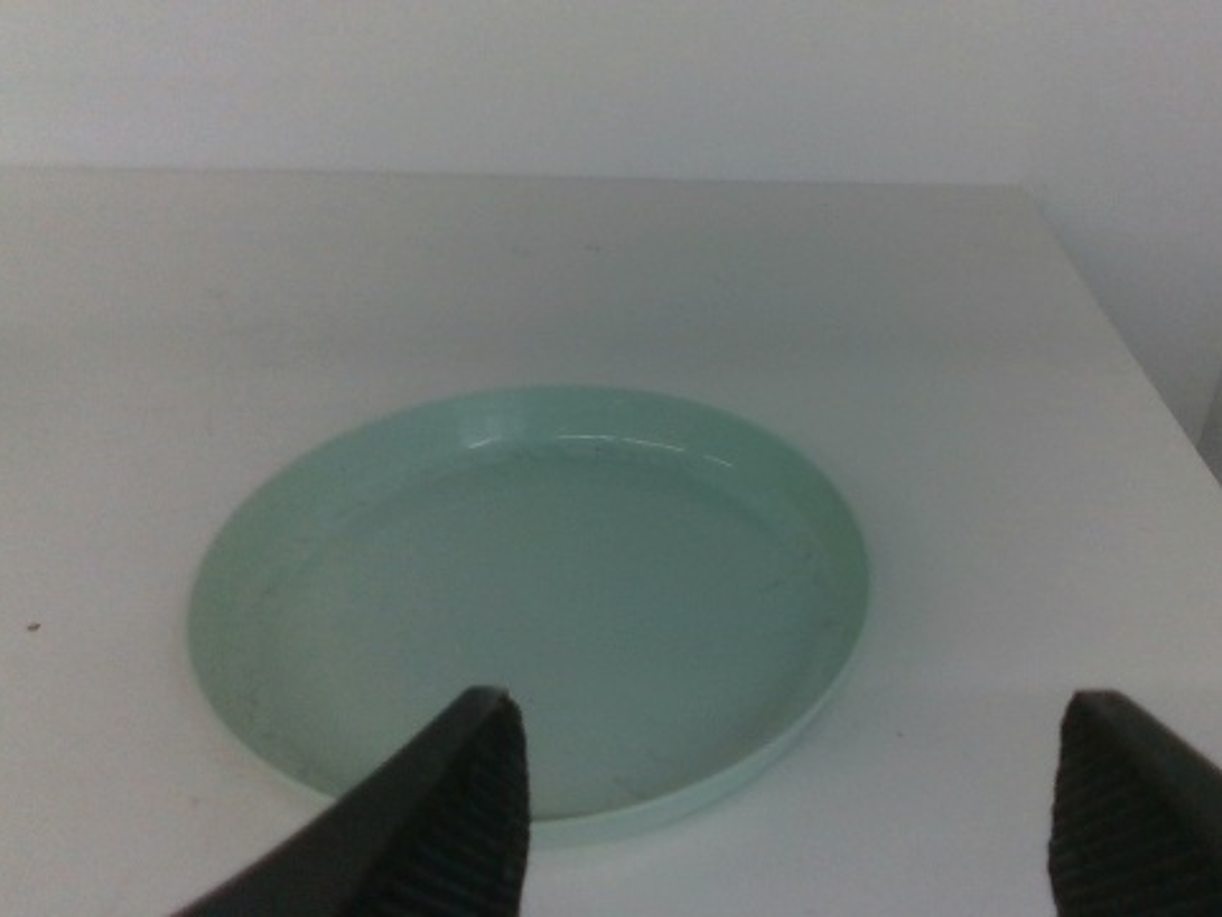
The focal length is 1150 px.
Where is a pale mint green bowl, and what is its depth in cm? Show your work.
Pixel: (581, 546)
Endpoints: (223, 531), (841, 674)
Size in pixels = sqrt((841 - 223)^2 + (674 - 531)^2) = 634 px
Physical size: about 18.5 cm
Depth = focal length * physical size / size in pixels = 1150 * 18.5 / 634 = 33.6 cm
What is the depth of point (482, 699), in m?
0.110
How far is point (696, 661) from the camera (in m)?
0.319
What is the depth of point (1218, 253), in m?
0.655
